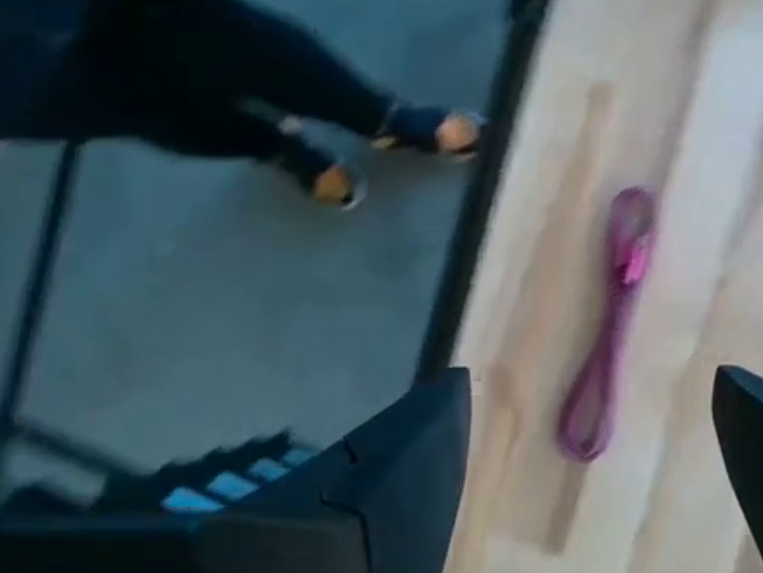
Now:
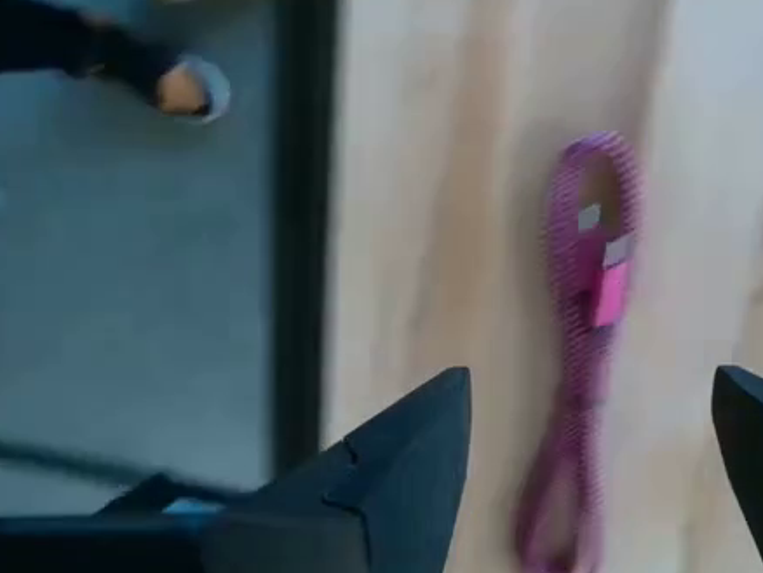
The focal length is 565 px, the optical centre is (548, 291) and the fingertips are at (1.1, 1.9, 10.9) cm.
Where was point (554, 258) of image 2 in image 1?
[607, 247]
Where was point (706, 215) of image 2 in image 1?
[695, 232]
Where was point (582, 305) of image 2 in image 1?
[619, 272]
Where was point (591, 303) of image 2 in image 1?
[624, 270]
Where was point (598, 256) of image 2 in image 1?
[631, 244]
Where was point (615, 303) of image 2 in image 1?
[638, 271]
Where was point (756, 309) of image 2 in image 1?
[720, 291]
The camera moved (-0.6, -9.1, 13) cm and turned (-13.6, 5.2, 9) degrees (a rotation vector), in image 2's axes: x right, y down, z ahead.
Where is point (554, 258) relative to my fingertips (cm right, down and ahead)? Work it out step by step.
In image 1: (607, 247)
Lens distortion: small
With the camera's turn undone = (607, 247) rotated by (13.6, -5.2, -9) degrees = (538, 103)
Shift in y = 103 − 258 = -155 px
Pixels from centre = 103 − 291 = -188 px
Depth = (focal length × move down − pixels from centre × move ahead) ÷ shift = (565 × (-9.1) − (-188) × 13) ÷ (-155) = (-5141.5 − (-2444)) ÷ (-155) = -2697.5 ÷ (-155) = 17.4 cm
Right of the camera = (x − centre x) × depth ÷ focal length = (554 − 548) × 17.4 ÷ 565 = 0.2 cm
Down from the camera = (y − centre y) × depth ÷ focal length = (258 − 291) × 17.4 ÷ 565 = -1.0 cm
Offset = (right, down, depth) − fingertips = (0.2, -1.0, 17.4) − (1.1, 1.9, 10.9) = (-0.9, -2.9, 6.5) cm
Would the fingertips close on that exact spot? no
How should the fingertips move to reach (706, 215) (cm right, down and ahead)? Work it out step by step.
In image 1: (695, 232)
Lens distortion: small
With the camera's turn undone = (695, 232) rotated by (13.6, -5.2, -9) degrees = (626, 73)
Shift in y = 73 − 215 = -142 px
Pixels from centre = 73 − 291 = -218 px
Depth = (focal length × move down − pixels from centre × move ahead) ÷ shift = (565 × (-9.1) − (-218) × 13) ÷ (-142) = (-5141.5 − (-2834)) ÷ (-142) = -2307.5 ÷ (-142) = 16.2 cm
Right of the camera = (x − centre x) × depth ÷ focal length = (706 − 548) × 16.2 ÷ 565 = 4.5 cm
Down from the camera = (y − centre y) × depth ÷ focal length = (215 − 291) × 16.2 ÷ 565 = -2.2 cm
Offset = (right, down, depth) − fingertips = (4.5, -2.2, 16.2) − (1.1, 1.9, 10.9) = (3.4, -4.1, 5.3) cm
Would the fingertips close on that exact spot? no
